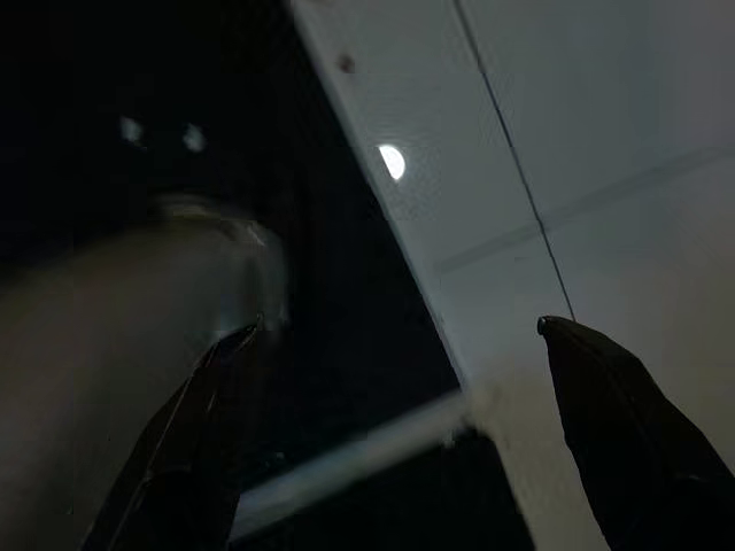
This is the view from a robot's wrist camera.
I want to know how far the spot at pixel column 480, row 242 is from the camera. 665 mm
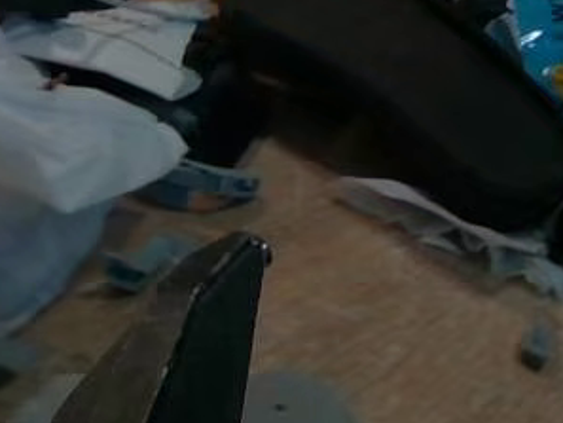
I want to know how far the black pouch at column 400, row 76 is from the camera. 369 mm
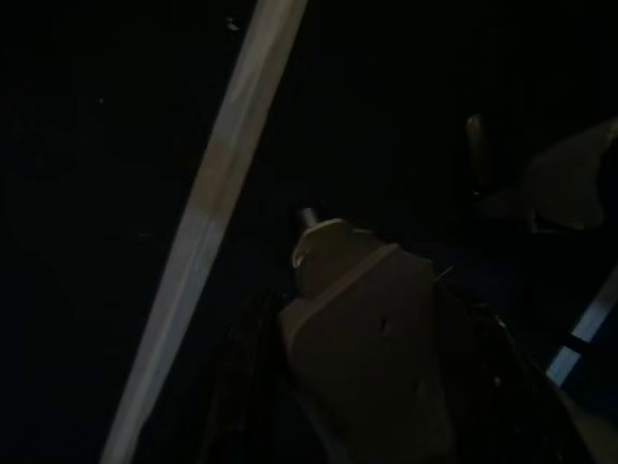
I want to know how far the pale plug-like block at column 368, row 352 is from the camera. 97 mm
